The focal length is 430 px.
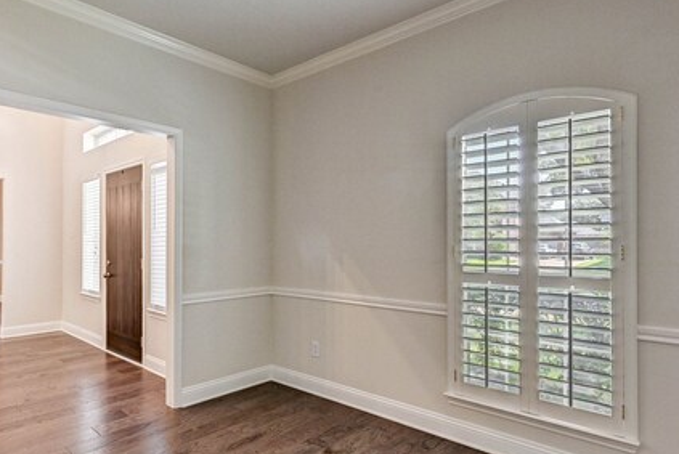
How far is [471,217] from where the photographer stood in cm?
289

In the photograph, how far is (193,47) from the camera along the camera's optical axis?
342 centimetres

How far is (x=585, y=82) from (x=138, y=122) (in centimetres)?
287

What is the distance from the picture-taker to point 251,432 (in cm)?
293

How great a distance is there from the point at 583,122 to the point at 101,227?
5061 mm

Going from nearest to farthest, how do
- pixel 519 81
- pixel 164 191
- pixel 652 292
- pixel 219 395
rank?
pixel 652 292, pixel 519 81, pixel 219 395, pixel 164 191

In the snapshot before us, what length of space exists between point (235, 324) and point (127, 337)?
1669 millimetres

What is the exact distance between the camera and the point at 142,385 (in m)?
3.77

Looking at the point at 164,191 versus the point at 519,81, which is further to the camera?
the point at 164,191

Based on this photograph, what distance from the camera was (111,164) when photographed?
16.4 feet

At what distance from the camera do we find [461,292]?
9.56ft

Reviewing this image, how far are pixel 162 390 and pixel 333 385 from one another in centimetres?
152

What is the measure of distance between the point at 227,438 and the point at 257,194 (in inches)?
83.5

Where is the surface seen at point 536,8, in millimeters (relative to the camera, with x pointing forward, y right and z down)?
(2748, 1138, -1277)

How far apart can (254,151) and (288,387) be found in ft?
7.23

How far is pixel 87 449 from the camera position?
2.55 metres

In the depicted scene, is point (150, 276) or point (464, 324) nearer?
point (464, 324)

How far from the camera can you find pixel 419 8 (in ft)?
9.98

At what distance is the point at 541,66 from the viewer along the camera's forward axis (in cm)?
272

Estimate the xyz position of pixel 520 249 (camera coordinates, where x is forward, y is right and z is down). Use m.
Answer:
(2.68, 1.05, 0.14)

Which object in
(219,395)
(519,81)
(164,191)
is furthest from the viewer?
(164,191)

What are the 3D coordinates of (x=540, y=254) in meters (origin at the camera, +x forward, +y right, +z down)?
(2.61, 1.13, 0.16)
